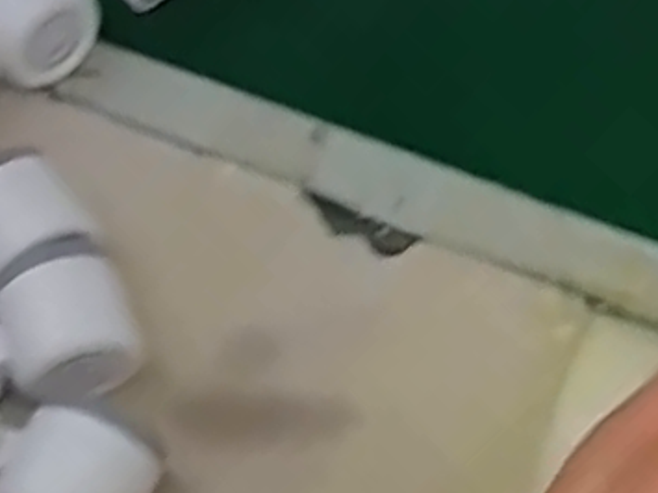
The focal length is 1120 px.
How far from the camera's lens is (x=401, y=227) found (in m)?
0.553

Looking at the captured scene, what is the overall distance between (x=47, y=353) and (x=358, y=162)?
0.189 meters

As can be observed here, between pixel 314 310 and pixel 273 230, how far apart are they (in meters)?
0.046

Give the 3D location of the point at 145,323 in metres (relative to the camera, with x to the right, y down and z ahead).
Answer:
(-0.083, 0.035, 0.501)

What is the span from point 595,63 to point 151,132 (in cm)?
45.2

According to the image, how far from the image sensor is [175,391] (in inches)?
19.41

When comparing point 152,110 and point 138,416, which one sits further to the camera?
point 152,110

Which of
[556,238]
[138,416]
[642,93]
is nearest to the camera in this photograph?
[138,416]

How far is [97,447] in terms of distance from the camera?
44.2 cm

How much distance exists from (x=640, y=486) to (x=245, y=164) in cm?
33.7

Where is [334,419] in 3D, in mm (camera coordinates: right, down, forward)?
(2, 77, 497)

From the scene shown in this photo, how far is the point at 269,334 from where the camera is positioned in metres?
0.516

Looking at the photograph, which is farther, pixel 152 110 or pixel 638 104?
pixel 638 104

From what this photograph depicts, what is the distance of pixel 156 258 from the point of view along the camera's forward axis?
0.523 meters

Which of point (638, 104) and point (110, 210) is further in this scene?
point (638, 104)

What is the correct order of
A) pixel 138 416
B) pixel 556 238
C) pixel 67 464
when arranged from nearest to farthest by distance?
pixel 67 464 → pixel 138 416 → pixel 556 238

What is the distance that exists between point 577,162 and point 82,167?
1.697 ft

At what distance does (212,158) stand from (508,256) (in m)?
0.153

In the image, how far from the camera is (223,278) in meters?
0.527

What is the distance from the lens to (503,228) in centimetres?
55.6

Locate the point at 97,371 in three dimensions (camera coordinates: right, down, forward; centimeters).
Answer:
(-10.3, 5.5, 48.6)

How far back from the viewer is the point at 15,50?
1.810 ft

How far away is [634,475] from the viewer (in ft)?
0.876
